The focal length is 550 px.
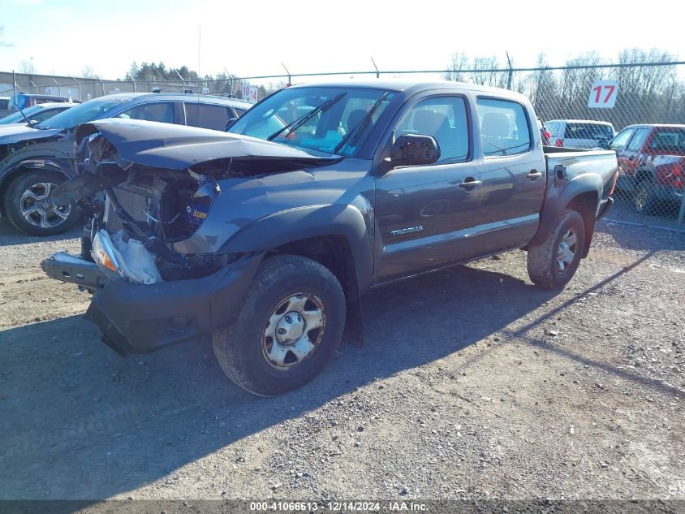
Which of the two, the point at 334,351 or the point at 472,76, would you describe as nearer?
the point at 334,351

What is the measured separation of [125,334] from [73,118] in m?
5.82

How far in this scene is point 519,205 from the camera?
499cm

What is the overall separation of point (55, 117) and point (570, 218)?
701cm

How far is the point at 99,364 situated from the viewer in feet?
12.4

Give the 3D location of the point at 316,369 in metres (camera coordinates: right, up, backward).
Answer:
(-0.17, -0.75, -3.63)

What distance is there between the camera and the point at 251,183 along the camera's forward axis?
318cm

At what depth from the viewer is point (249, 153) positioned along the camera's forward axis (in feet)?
10.3

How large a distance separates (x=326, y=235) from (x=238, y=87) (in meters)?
14.7

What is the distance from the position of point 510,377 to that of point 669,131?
389 inches

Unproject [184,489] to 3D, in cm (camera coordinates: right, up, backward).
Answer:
(-77, -114, -267)

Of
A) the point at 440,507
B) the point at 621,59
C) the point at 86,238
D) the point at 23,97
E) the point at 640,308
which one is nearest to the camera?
the point at 440,507

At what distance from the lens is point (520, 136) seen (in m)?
5.12

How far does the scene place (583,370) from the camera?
4.12 metres

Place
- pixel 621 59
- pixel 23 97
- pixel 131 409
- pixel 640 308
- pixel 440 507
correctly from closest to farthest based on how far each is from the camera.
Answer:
pixel 440 507 < pixel 131 409 < pixel 640 308 < pixel 621 59 < pixel 23 97

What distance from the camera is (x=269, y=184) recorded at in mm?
3221

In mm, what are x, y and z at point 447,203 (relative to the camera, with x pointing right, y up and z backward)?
(818, 417, -4246)

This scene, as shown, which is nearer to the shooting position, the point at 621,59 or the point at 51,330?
the point at 51,330

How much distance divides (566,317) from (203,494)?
152 inches

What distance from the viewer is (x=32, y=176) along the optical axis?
6936mm

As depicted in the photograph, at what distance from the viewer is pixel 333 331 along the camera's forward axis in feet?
11.9

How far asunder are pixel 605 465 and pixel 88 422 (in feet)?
9.63

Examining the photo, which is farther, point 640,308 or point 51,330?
point 640,308
